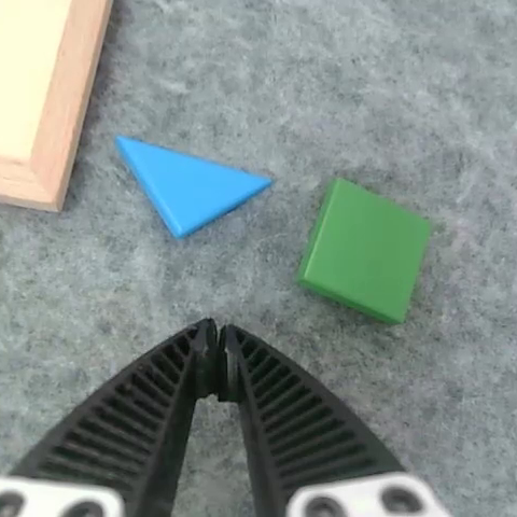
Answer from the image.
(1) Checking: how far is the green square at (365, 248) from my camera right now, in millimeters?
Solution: 152 mm
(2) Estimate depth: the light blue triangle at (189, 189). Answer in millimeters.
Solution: 144 mm
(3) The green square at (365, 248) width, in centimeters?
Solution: 3.6 cm
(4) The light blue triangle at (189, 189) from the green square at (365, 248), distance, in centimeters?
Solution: 5.7 cm
